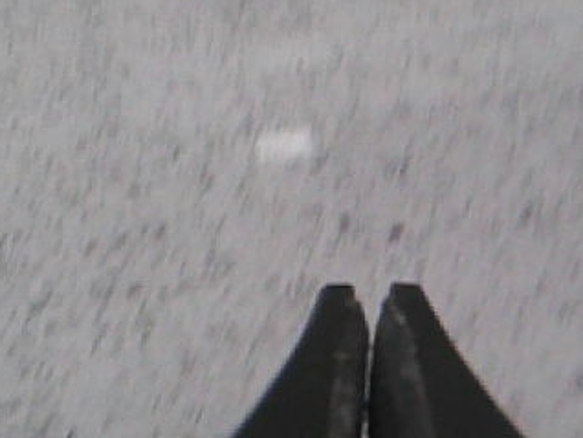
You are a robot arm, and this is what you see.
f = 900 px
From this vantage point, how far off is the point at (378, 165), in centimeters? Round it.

approx. 23 centimeters

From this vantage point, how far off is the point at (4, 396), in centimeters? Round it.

approx. 19 centimeters

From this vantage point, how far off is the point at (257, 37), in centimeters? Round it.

approx. 28 centimeters

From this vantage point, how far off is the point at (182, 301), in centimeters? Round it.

approx. 20 centimeters

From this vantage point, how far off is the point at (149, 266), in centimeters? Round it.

approx. 21 centimeters

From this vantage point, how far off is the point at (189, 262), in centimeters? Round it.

approx. 21 centimeters

